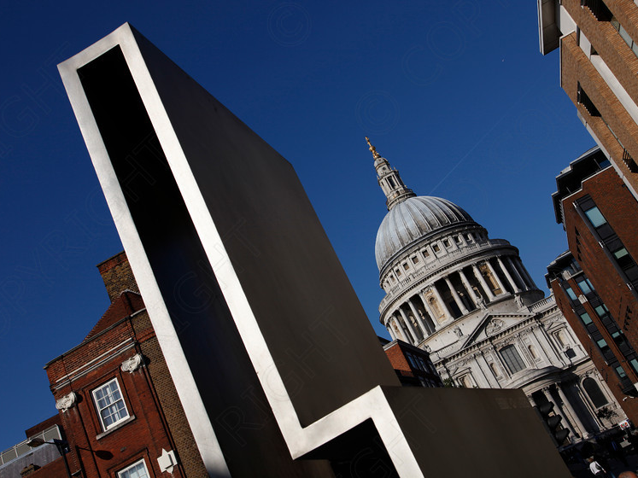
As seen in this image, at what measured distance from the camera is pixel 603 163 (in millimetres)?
34107

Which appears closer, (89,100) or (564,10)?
(89,100)

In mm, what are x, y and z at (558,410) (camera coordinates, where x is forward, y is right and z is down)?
(71567, 28267, 20292)

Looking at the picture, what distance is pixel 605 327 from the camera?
45.3 meters

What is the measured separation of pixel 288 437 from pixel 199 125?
5.66 m

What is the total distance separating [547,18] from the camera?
17521mm

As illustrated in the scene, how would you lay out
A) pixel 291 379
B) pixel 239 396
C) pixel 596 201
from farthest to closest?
pixel 596 201, pixel 239 396, pixel 291 379

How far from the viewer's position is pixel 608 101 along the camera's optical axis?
1551 cm

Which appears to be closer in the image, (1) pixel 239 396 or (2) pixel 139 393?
(1) pixel 239 396

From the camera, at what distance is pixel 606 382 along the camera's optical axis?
63.9m

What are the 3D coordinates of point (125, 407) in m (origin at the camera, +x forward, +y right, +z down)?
(20.69, -6.70, 5.85)

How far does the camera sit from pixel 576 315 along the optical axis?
178ft

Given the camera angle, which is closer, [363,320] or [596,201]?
[363,320]

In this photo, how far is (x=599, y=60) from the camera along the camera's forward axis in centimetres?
1572

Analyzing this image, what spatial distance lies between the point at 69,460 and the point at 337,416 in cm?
1823

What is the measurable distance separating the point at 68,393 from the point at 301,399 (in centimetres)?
1585

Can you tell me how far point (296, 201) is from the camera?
14.9 meters

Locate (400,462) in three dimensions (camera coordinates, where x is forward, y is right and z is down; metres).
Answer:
(7.28, 0.98, 2.70)

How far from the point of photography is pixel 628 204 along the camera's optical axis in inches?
1159

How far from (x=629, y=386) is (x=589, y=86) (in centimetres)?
3916

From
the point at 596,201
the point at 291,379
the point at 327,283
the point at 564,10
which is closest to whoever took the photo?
the point at 291,379

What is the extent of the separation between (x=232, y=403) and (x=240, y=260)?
2449 mm

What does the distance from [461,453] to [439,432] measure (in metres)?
0.70
